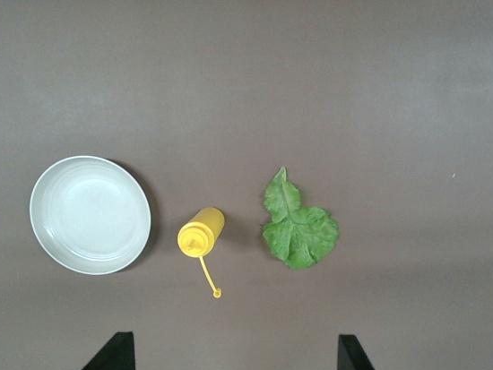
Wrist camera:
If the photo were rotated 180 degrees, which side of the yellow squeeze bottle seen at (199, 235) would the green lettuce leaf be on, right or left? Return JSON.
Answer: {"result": "left"}
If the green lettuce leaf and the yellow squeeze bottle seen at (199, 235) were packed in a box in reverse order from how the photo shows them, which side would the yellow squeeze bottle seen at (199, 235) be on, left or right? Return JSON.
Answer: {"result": "right"}
